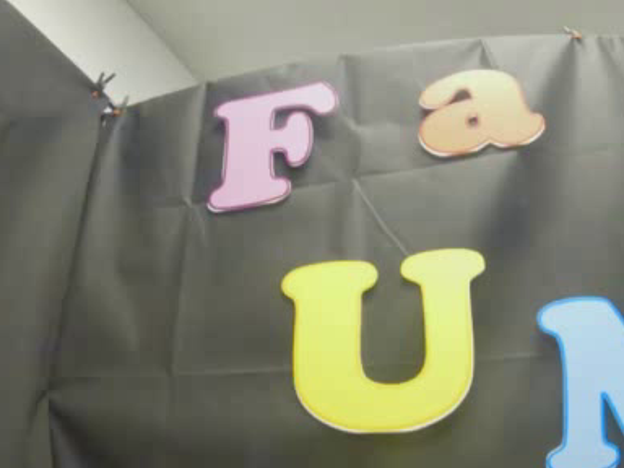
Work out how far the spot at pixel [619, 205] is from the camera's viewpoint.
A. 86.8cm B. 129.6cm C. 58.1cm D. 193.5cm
A. 86.8cm

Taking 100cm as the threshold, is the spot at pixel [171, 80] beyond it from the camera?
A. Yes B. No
A. Yes

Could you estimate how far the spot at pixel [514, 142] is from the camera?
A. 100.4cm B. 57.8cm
A. 100.4cm

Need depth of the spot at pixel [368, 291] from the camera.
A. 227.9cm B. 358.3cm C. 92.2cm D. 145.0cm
C. 92.2cm

